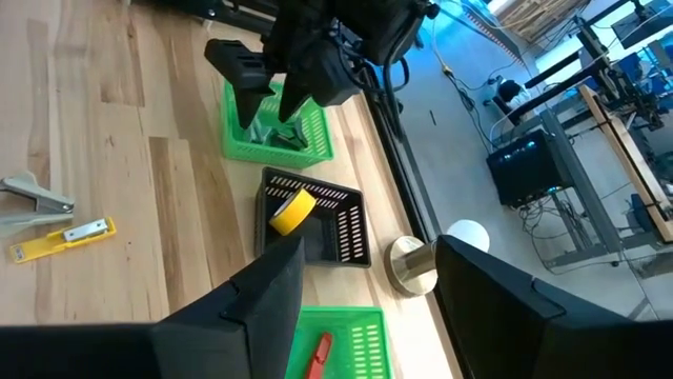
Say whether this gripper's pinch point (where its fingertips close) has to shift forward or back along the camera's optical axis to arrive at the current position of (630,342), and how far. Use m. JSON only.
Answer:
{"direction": "back", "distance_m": 0.066}

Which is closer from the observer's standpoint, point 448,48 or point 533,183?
point 533,183

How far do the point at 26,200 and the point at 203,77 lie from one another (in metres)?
0.254

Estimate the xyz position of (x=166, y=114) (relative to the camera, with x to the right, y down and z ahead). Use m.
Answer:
(-0.219, -0.092, 0.419)

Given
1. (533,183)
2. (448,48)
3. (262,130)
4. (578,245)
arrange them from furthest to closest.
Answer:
(448,48)
(578,245)
(533,183)
(262,130)

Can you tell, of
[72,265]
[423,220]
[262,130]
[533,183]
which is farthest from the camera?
[533,183]

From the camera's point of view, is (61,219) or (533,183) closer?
(61,219)

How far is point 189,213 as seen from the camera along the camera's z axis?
1.274 feet

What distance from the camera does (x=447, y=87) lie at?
2979mm

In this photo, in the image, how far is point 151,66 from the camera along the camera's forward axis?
43.2 cm

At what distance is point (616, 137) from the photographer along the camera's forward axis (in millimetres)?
2415

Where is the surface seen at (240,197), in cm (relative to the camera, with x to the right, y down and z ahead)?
(-13.2, 1.1, 43.5)

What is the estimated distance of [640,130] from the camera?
2908mm

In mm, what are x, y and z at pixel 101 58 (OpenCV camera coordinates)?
(-285, -153, 397)

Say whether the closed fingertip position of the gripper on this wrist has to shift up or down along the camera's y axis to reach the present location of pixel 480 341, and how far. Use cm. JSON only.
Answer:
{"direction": "down", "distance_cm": 1.7}

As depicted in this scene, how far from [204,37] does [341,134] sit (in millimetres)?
259

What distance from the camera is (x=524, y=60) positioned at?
3972 millimetres

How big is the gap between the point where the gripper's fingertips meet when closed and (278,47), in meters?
0.306

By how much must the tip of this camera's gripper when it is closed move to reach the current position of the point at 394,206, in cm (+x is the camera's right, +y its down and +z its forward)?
(8.0, 1.3, 50.0)

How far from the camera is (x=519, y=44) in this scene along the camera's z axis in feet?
13.964

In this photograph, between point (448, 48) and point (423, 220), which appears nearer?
point (423, 220)

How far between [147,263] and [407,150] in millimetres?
2016

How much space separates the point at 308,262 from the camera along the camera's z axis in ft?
1.384

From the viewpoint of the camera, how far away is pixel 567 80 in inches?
111.81

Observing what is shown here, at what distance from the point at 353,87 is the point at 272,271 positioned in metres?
0.296

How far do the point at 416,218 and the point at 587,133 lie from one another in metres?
2.761

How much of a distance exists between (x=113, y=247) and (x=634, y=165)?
302.8cm
